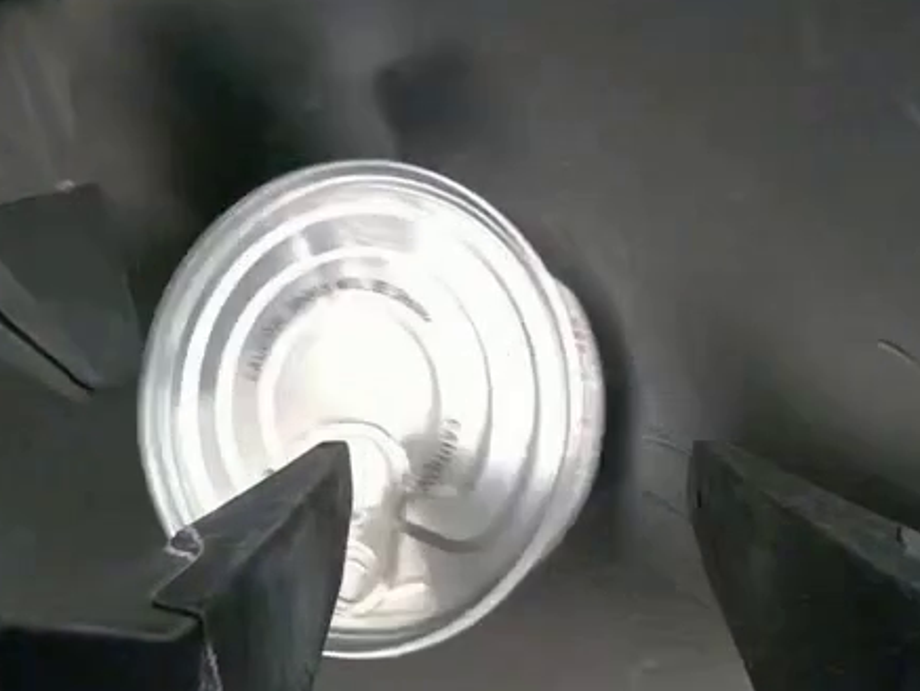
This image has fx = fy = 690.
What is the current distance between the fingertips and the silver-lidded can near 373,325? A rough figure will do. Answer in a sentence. The separation between the fingertips and the silver-lidded can near 373,325 measures 40 mm.
